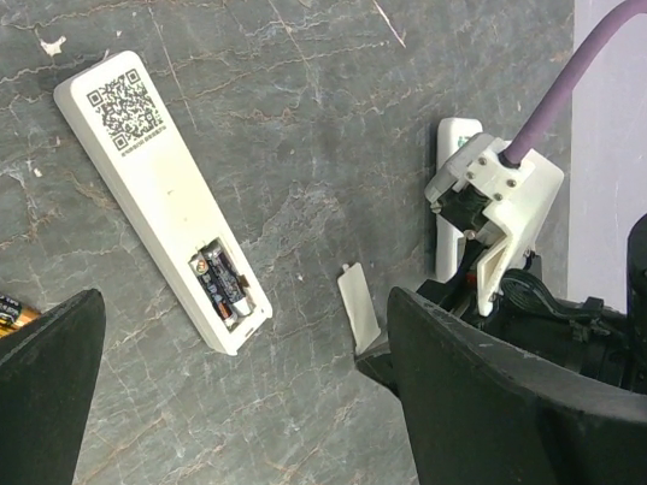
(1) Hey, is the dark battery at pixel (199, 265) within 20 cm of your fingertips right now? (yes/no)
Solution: Yes
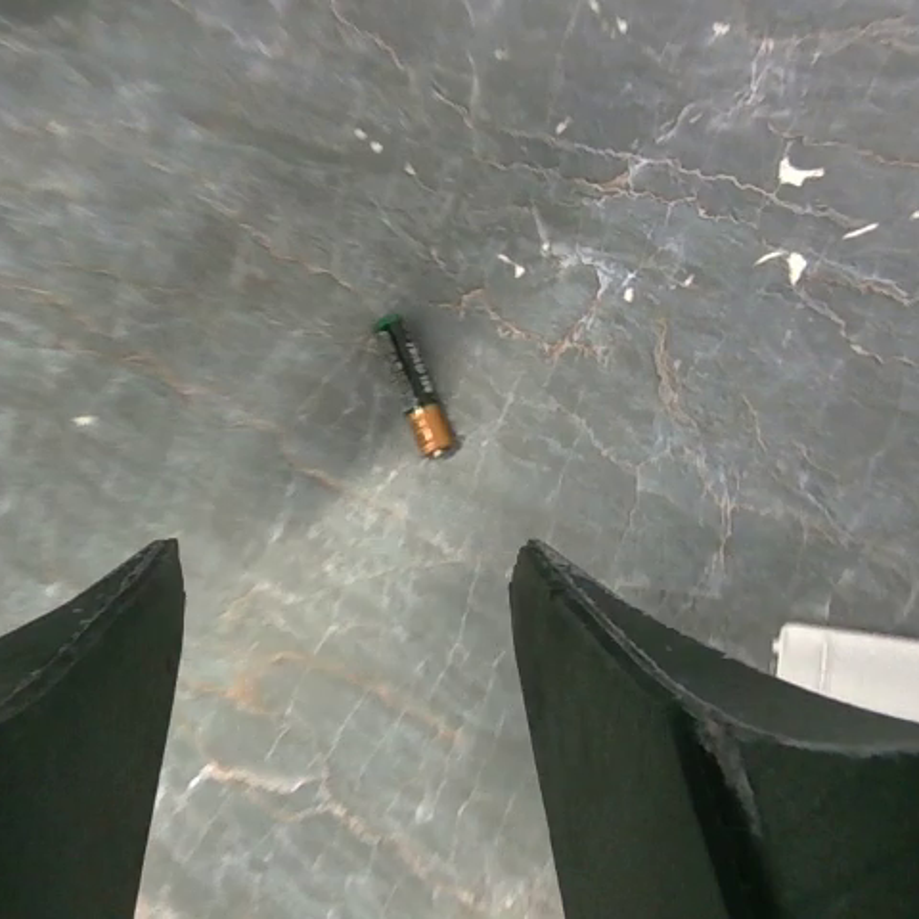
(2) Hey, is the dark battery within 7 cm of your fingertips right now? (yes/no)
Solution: No
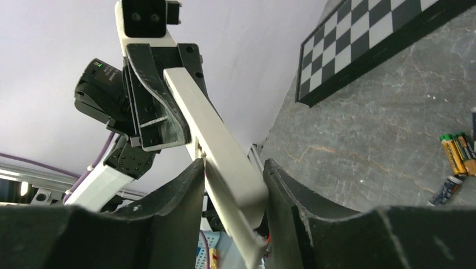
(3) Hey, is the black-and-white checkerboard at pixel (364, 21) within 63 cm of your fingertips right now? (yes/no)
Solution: Yes
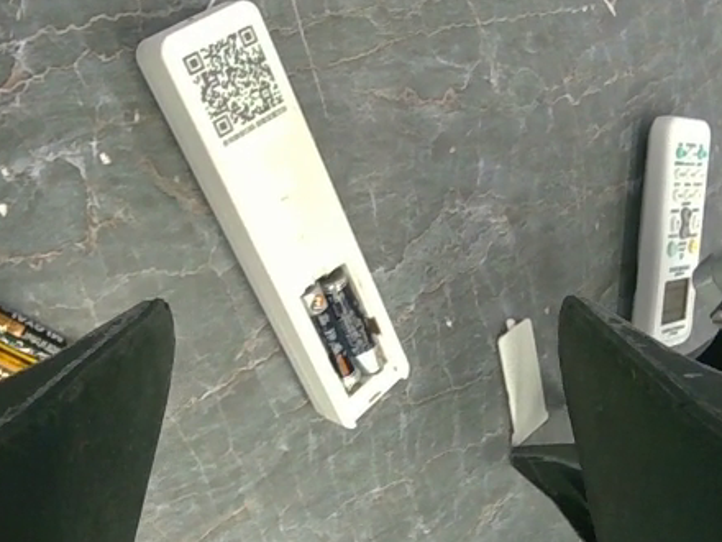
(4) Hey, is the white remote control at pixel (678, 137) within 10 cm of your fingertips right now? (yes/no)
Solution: No
